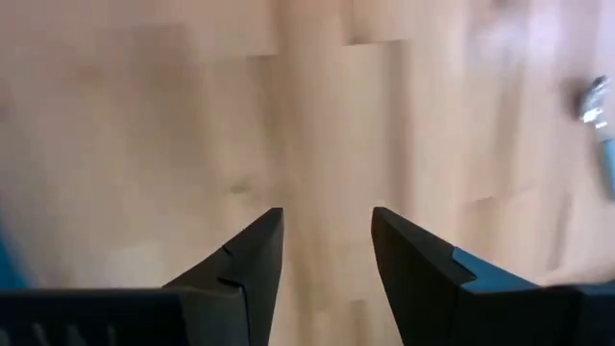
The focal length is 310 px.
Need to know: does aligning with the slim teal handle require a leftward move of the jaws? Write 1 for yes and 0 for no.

0

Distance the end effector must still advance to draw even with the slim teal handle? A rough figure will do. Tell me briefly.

18 centimetres more.

